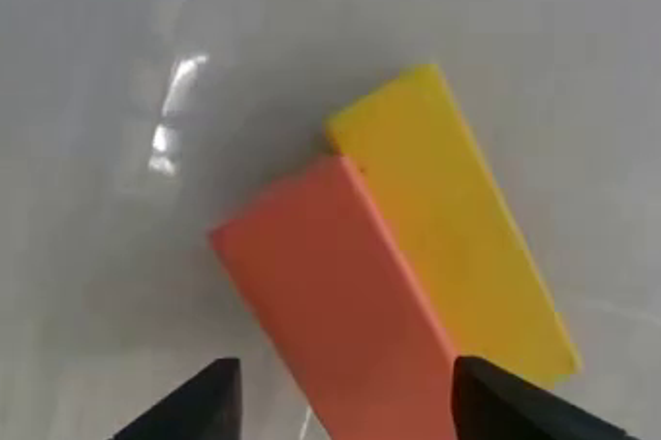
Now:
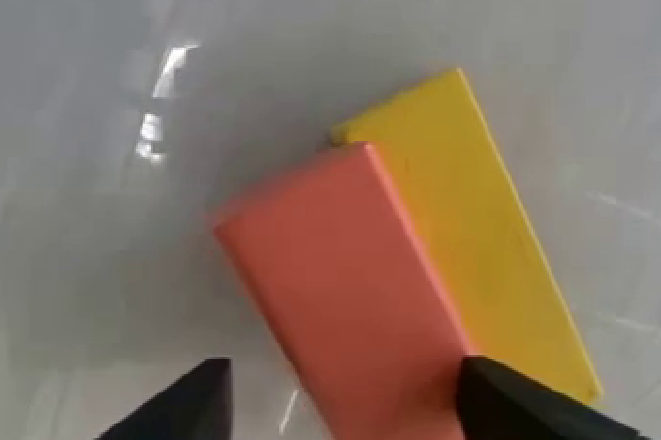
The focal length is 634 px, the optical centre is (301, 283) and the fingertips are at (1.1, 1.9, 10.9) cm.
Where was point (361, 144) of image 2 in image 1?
[339, 156]
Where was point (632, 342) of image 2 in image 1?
[620, 324]
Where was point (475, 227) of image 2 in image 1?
[456, 218]
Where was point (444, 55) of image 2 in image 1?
[421, 55]
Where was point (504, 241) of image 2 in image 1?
[484, 231]
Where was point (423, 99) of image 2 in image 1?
[396, 97]
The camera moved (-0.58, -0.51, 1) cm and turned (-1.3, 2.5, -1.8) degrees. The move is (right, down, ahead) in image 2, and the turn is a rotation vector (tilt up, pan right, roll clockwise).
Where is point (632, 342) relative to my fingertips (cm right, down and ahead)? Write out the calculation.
Same point in image 1: (620, 324)
Lens distortion: small
Without the rotation = (620, 324) rotated by (1.3, -2.5, 1.8) degrees = (584, 318)
Shift in x = 584 - 632 = -48 px
Pixels from centre = 584 - 301 = 283 px
Depth = (focal length * move right - pixels from centre * move ahead) / shift = (634 * (-0.58) - 283 * 1) / (-48) = (-367.72 - 283) / (-48) = -650.72 / (-48) = 13.6 cm
Right of the camera = (x - centre x) * depth / focal length = (632 - 301) * 13.6 / 634 = 7.1 cm
Down from the camera = (y - centre y) * depth / focal length = (342 - 283) * 13.6 / 634 = 1.3 cm
Offset = (right, down, depth) - fingertips = (7.1, 1.3, 13.6) - (1.1, 1.9, 10.9) = (6.0, -0.6, 2.7) cm
If I closed now, would that point be between the fingertips? no
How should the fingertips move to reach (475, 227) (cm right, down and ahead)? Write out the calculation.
Same point in image 1: (456, 218)
Lens distortion: small
Without the rotation = (456, 218) rotated by (1.3, -2.5, 1.8) degrees = (429, 209)
Shift in x = 429 - 475 = -46 px
Pixels from centre = 429 - 301 = 128 px
Depth = (focal length * move right - pixels from centre * move ahead) / shift = (634 * (-0.58) - 128 * 1) / (-46) = (-367.72 - 128) / (-46) = -495.72 / (-46) = 10.8 cm
Right of the camera = (x - centre x) * depth / focal length = (475 - 301) * 10.8 / 634 = 3.0 cm
Down from the camera = (y - centre y) * depth / focal length = (227 - 283) * 10.8 / 634 = -1.0 cm
Offset = (right, down, depth) - fingertips = (3.0, -1.0, 10.8) - (1.1, 1.9, 10.9) = (1.9, -2.9, -0.1) cm
If I closed now, would that point be between the fingertips? no
